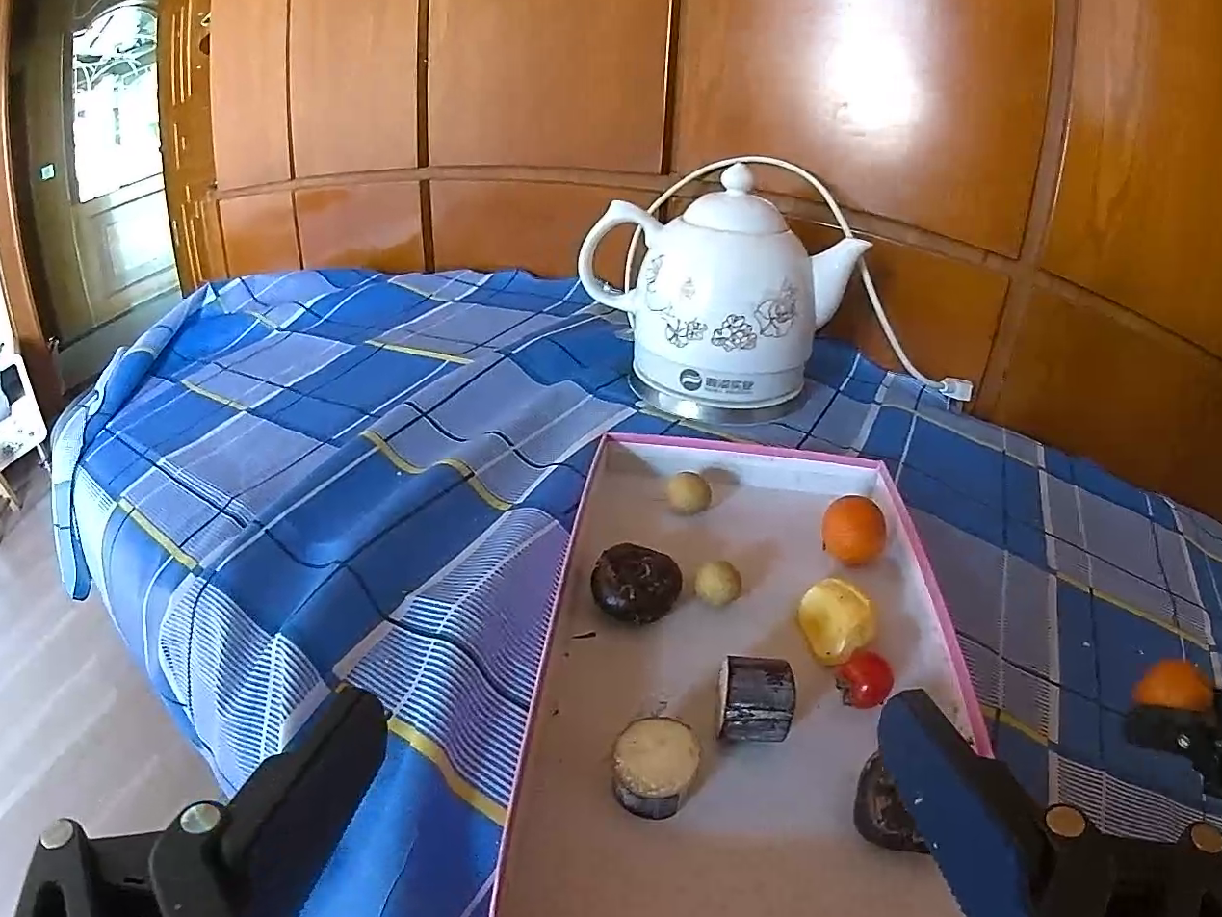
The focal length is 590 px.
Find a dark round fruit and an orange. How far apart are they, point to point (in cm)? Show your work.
Dark round fruit: pixel (636, 584), depth ≈ 28.0 cm
Orange: pixel (854, 528), depth ≈ 31.3 cm
Gap across the image ≈ 12.4 cm
Depth gap = 31.3 - 28.0 = 3.3 cm
Straight-line distance = sqrt(gap across the image^2 + depth gap^2) = sqrt(12.4^2 + 3.3^2) = 12.8 cm
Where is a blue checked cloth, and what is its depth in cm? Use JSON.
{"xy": [327, 463], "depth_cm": 37.0}
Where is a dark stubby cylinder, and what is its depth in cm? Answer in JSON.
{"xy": [758, 699], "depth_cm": 21.9}
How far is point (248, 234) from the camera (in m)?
0.981
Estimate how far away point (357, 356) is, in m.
0.552
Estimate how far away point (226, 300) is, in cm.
64.7
